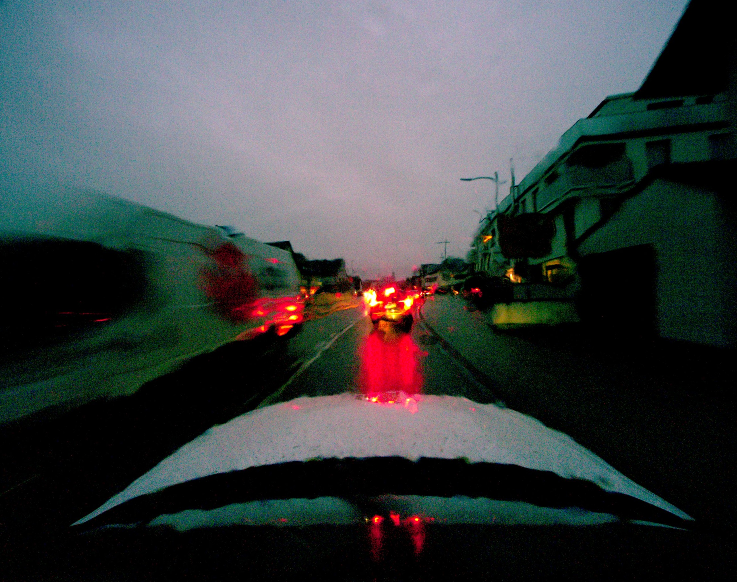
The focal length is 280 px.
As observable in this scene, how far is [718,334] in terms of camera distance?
17.5 feet

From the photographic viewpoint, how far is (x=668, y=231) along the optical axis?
6178 millimetres

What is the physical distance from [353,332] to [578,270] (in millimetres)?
7943

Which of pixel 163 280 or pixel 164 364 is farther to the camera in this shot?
pixel 163 280

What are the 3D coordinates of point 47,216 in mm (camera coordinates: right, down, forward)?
(-3799, -831, 3207)

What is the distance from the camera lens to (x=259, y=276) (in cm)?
532

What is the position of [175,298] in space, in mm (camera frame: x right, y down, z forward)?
(-2326, 109, 3241)

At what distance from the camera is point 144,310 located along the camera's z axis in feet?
8.53

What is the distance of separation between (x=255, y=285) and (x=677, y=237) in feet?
29.3

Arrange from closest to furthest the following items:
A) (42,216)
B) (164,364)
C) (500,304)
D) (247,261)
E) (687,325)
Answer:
(164,364)
(42,216)
(247,261)
(687,325)
(500,304)

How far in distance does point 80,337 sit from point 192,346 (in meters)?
1.22

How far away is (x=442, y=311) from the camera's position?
17711 millimetres

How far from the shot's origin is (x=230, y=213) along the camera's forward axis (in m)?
4.31

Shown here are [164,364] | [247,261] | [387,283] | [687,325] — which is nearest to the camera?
[164,364]

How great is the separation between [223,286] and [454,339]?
659 centimetres

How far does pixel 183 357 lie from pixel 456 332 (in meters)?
7.97

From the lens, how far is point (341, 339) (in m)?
8.59

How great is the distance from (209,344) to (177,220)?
5.28 feet

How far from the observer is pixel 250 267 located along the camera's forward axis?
5.00m

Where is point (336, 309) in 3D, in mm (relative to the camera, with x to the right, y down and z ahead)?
(-3034, 1623, 22658)

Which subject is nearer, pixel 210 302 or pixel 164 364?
pixel 164 364

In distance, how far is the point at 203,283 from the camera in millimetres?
3646

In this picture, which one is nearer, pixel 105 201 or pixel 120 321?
pixel 120 321
